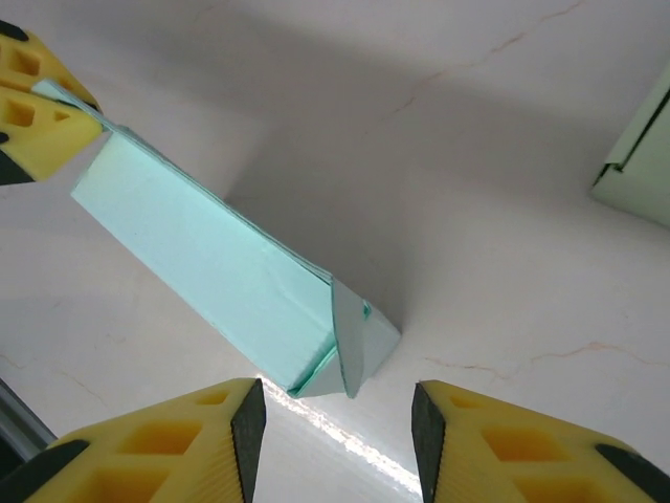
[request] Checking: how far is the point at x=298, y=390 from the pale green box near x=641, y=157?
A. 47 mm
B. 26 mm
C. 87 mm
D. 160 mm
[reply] D. 160 mm
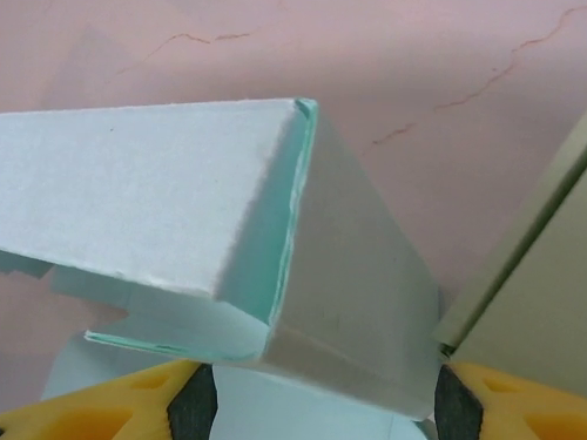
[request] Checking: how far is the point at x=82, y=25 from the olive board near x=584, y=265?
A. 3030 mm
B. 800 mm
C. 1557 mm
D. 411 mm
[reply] D. 411 mm
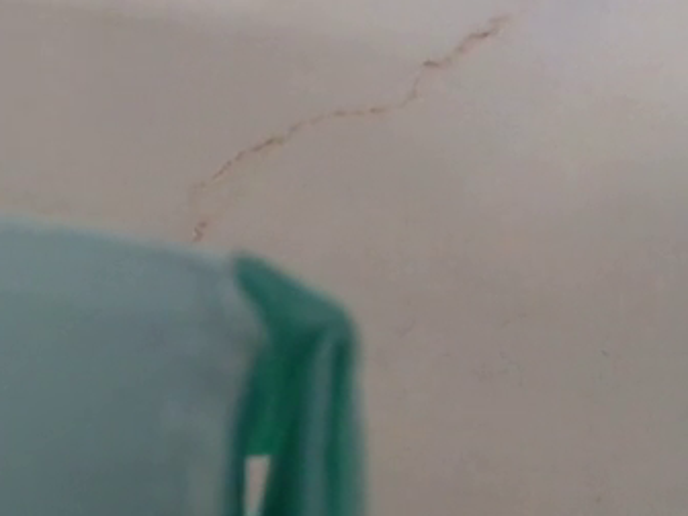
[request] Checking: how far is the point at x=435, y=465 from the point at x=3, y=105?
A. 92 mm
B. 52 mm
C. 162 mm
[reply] A. 92 mm
